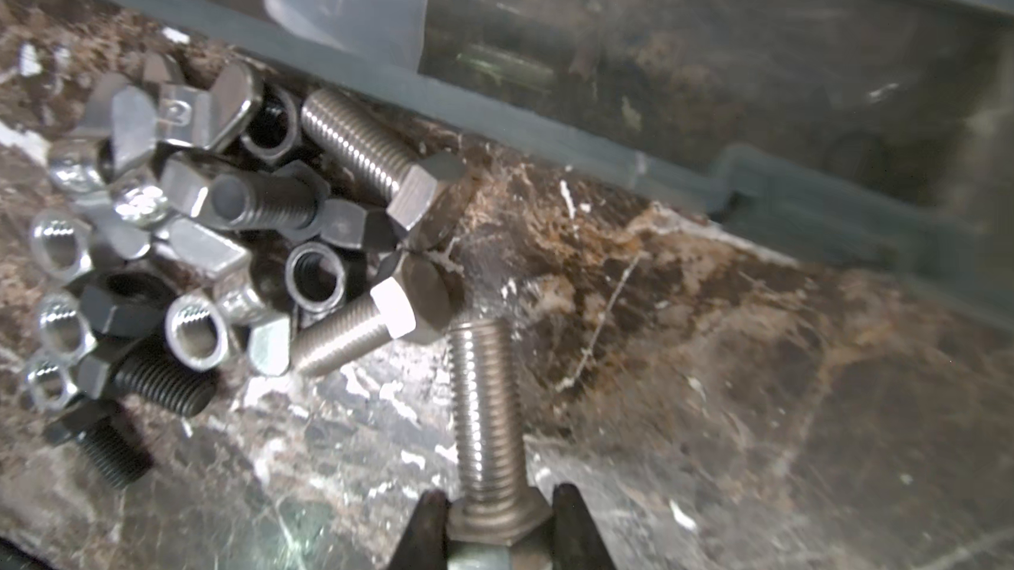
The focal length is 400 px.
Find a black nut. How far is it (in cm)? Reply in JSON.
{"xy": [127, 299], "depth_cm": 12.9}
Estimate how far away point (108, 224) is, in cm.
13.1
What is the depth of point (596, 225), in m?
0.117
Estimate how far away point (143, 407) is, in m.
0.155
